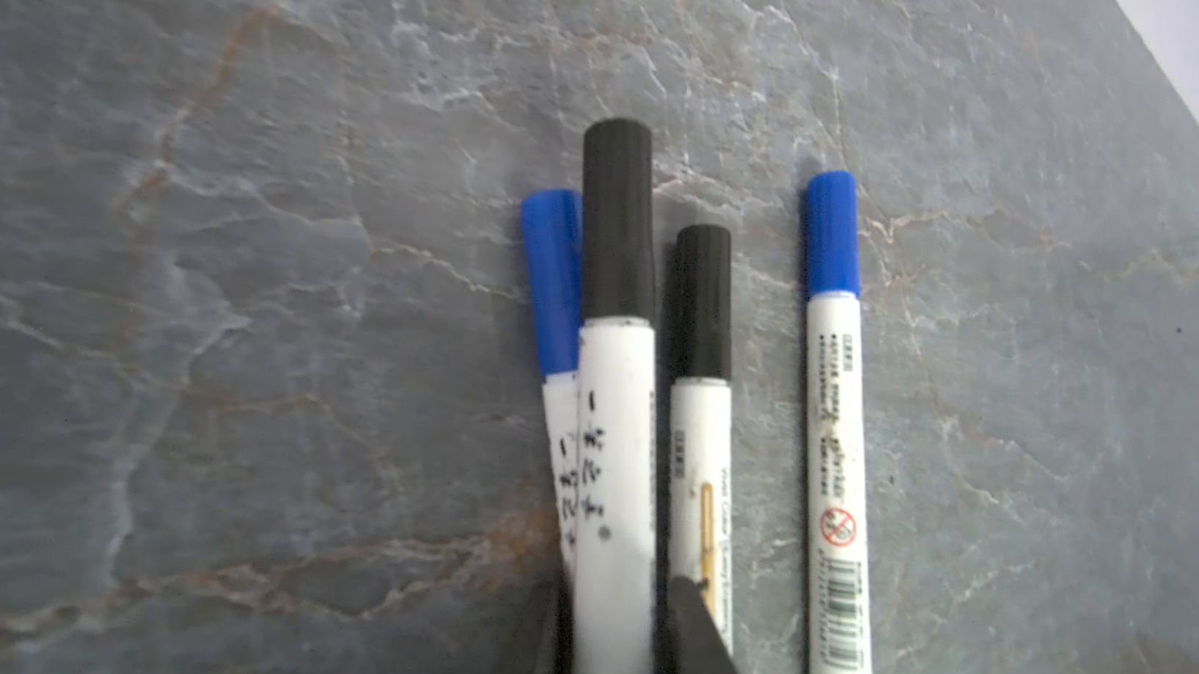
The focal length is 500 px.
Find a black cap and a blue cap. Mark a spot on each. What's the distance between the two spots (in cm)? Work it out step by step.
Black cap: at (620, 275), depth ≈ 8.4 cm
Blue cap: at (551, 211), depth ≈ 9.8 cm
Difference in the image plane ≈ 1.9 cm
Depth difference = 9.8 - 8.4 = 1.4 cm
Distance = √(difference in the image plane² + depth difference²) = √(1.9² + 1.4²) = 2.4 cm
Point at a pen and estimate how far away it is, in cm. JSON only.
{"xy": [840, 617], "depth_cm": 12.2}
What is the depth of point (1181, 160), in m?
0.353
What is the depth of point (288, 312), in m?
0.084
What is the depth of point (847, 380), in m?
0.131
